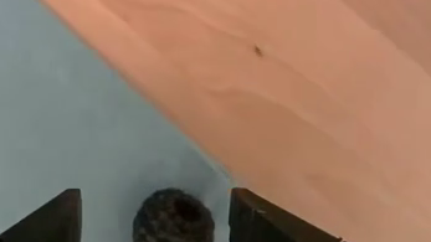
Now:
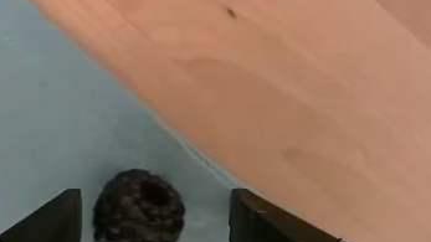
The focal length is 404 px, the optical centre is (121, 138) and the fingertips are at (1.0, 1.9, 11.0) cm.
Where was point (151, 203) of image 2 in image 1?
[184, 219]
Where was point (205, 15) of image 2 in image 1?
[234, 52]
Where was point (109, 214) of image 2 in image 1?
[147, 227]
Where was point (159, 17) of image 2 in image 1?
[194, 55]
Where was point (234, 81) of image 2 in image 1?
[260, 110]
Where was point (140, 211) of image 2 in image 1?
[174, 225]
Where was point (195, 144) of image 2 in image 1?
[225, 167]
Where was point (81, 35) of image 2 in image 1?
[124, 69]
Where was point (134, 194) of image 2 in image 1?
[169, 210]
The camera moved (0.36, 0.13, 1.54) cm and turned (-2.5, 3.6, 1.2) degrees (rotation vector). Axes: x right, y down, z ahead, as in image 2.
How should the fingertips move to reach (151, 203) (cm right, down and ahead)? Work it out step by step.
In image 1: (184, 219)
Lens distortion: small
Corrected for the turn = (184, 219) rotated by (2.5, -3.6, -1.2) degrees = (159, 199)
Parallax in x = 159 - 151 = 8 px, too small to triangulate
Estimated depth ≈ 10.5 cm
Right of the camera = (x - centre x) * depth / focal length = (151 - 121) * 10.5 / 404 = 0.8 cm
Down from the camera = (y - centre y) * depth / focal length = (203 - 138) * 10.5 / 404 = 1.7 cm
From the fingertips = (right, down, depth) - fingertips = (0.8, 1.7, 10.5) - (1.0, 1.9, 11.0) = (-0.2, -0.2, -0.5) cm
Is that point where the fingertips would close? yes
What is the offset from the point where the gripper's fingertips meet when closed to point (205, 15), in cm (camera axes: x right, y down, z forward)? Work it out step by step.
In image 1: (234, 52)
Lens distortion: small
Corrected for the turn = (234, 52) rotated by (2.5, -3.6, -1.2) degrees = (206, 33)
Parallax in y = 33 - 15 = 18 px
Pixels from centre = 33 - 138 = -105 px
Depth = (focal length * move down - pixels from centre * move ahead) / parallax = (404 * 0.13 - (-105) * 1.54) / 18 = (52.52 - (-161.7)) / 18 = 214.22 / 18 = 11.9 cm
Right of the camera = (x - centre x) * depth / focal length = (205 - 121) * 11.9 / 404 = 2.5 cm
Down from the camera = (y - centre y) * depth / focal length = (15 - 138) * 11.9 / 404 = -3.6 cm
From the fingertips = (right, down, depth) - fingertips = (2.5, -3.6, 11.9) - (1.0, 1.9, 11.0) = (1.5, -5.5, 0.9) cm
Is that point where the fingertips would close? no
